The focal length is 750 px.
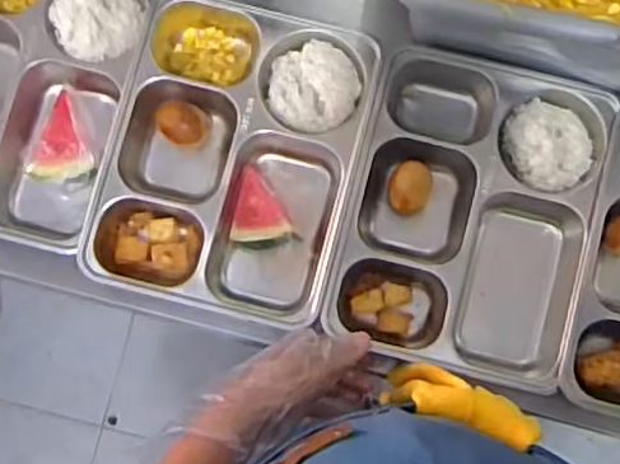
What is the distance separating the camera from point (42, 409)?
1.485m

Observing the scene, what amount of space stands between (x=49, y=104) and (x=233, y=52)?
0.182m

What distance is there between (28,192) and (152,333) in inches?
34.01

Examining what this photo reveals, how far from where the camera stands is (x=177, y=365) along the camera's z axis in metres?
1.554

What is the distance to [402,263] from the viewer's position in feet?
2.221

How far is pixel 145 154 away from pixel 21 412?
0.964 m

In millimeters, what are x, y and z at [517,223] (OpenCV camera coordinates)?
(196, -8, 705)

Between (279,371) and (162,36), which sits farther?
(162,36)

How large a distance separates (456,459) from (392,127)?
1.063 ft

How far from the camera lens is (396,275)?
693 mm

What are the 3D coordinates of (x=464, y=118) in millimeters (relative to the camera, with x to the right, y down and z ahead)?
(148, -109, 721)

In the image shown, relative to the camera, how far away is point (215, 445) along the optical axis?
0.534 m

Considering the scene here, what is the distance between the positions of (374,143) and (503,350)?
0.745 ft

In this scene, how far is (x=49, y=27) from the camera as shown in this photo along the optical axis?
0.712 metres

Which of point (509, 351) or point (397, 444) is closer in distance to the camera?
point (397, 444)

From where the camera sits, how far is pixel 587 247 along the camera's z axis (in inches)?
26.15

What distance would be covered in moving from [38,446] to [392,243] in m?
1.079

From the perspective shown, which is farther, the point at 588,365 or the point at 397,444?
the point at 588,365

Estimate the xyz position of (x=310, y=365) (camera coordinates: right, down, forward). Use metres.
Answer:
(0.000, 0.105, 0.590)

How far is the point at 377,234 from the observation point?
707 mm

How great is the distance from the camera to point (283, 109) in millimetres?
700

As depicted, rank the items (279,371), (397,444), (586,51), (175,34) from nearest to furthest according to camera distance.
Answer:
(397,444) < (279,371) < (586,51) < (175,34)

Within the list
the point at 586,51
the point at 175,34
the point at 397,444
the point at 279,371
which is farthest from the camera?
the point at 175,34
